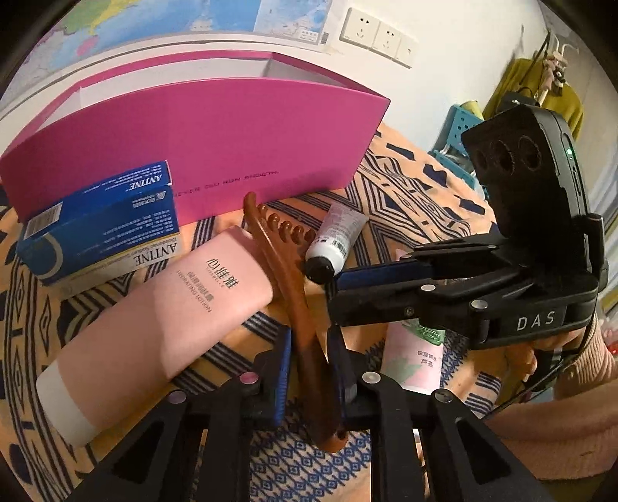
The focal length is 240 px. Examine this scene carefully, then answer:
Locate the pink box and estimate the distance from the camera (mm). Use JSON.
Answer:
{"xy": [216, 146], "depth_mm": 123}

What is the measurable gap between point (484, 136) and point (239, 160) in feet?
0.52

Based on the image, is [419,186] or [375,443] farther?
[419,186]

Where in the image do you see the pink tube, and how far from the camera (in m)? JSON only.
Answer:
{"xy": [174, 316], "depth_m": 0.099}

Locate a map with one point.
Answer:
(154, 19)

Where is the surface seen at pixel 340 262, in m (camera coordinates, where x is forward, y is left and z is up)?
(0.148, -0.019, 0.006)

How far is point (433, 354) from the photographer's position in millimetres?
110

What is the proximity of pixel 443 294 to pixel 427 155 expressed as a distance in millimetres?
443

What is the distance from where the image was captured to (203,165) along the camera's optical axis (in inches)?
5.08

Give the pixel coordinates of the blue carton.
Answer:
(104, 231)

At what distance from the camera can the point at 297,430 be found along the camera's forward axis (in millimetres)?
100

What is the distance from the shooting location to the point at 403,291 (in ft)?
0.33

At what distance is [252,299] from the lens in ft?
0.42

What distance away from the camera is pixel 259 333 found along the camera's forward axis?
0.419 feet

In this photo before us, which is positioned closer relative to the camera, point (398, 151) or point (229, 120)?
point (229, 120)

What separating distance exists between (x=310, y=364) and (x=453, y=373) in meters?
0.11

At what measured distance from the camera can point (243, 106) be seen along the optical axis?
109 mm

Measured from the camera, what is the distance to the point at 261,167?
0.16 meters

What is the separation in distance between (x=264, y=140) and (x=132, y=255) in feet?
0.37

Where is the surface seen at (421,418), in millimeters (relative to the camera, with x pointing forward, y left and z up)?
(62, -37, -49)

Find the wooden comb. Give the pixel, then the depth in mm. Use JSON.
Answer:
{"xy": [286, 270], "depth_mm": 134}

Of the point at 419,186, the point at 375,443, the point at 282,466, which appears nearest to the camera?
the point at 375,443
